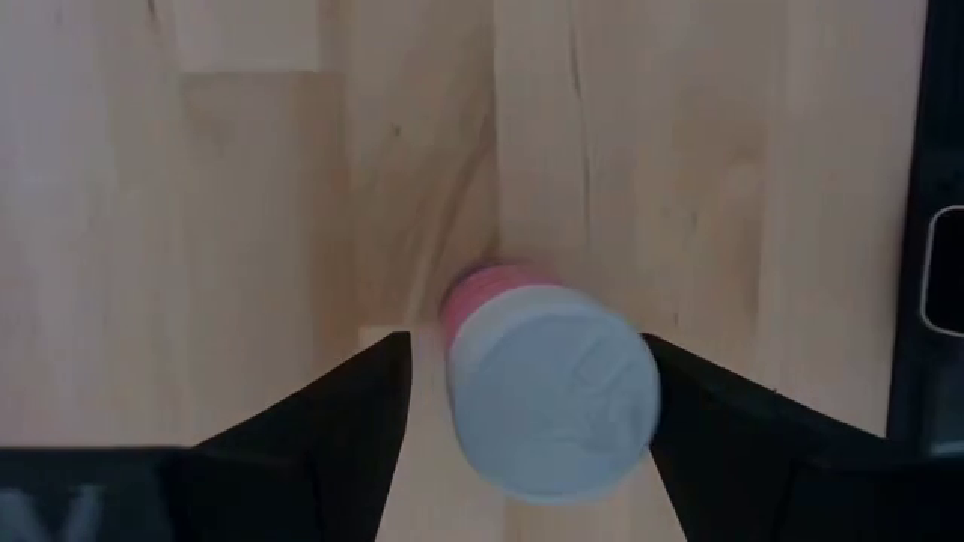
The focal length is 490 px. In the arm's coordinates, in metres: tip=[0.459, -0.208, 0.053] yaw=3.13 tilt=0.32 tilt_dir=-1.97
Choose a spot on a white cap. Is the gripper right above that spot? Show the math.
White cap: at (556, 395)
Where the gripper would land: (530, 360)
Error right in the image ≈ -0.001 m
Error up in the image ≈ 0.000 m
Image right, in the arm's axes = (cos(yaw), sin(yaw)) = (cos(3.13), sin(3.13)) = (-1.000, 0.012)
Image up, in the arm's axes = (-sin(yaw), cos(yaw)) = (-0.012, -1.000)
Move = error right × image right + error up × image up = -0.001 × (-1.000, 0.012) + 0.000 × (-0.012, -1.000) = (0.001, 0.000) m
New position = tip + move = (0.459, -0.208) + (0.001, 0.000) = (0.460, -0.208) m
Distance to move = √(0.001² + 0.000²) = 0.001 m
Lined up (within 0.02 m)? 0.001 < 0.02, so yes
